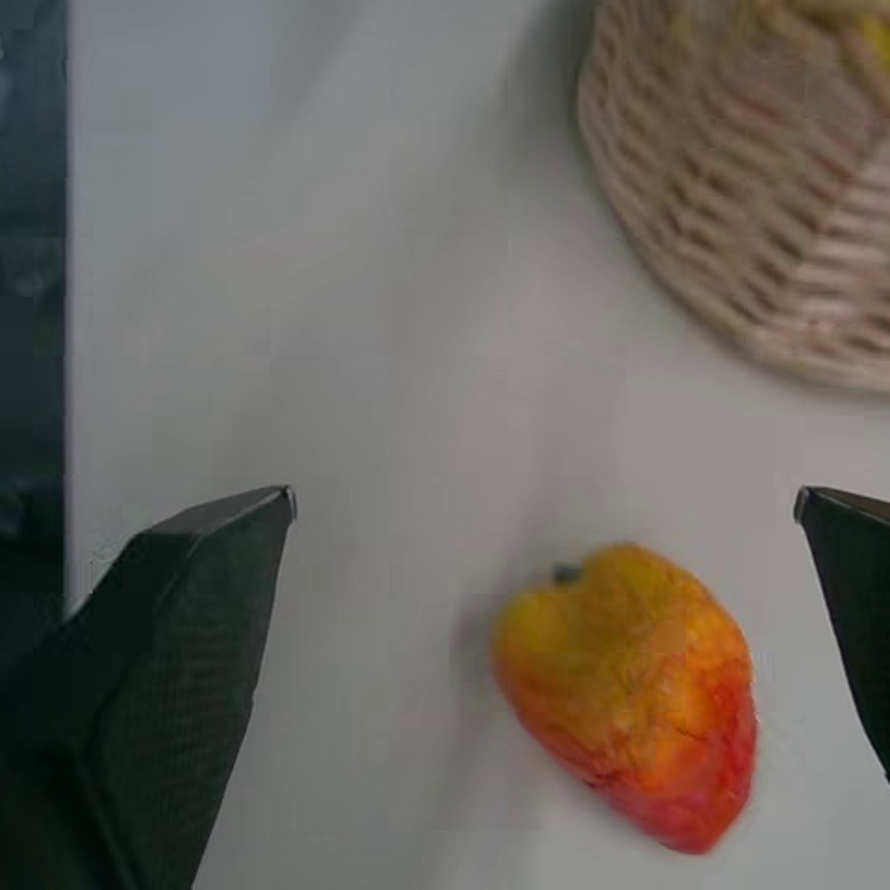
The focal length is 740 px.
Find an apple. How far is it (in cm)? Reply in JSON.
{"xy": [629, 688], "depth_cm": 13.9}
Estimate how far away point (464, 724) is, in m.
0.172
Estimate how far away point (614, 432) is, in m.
0.209
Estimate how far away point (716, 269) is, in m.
0.207
